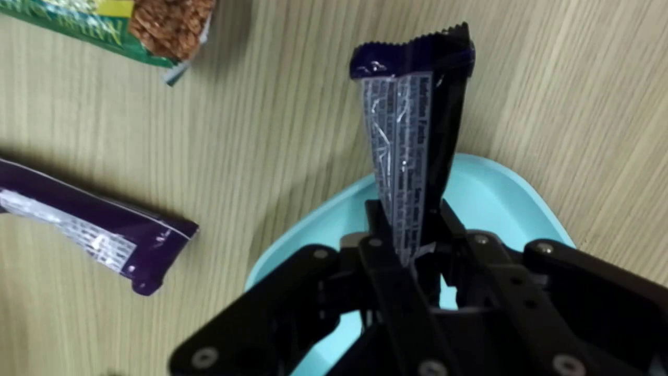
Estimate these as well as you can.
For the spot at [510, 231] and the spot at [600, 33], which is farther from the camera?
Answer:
The spot at [510, 231] sits farther back.
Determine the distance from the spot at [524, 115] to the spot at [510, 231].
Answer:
Estimated: 7.0 cm.
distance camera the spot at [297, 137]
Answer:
Its depth is about 21.8 cm.
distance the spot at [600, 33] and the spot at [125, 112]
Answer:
Roughly 25.8 cm in a straight line.
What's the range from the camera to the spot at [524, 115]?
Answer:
It's 21.1 cm away.
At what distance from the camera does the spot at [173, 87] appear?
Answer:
About 21.0 cm.
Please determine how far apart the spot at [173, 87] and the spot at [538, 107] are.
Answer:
They're about 20.1 cm apart.
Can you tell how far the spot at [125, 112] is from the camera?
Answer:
Around 21.5 cm.
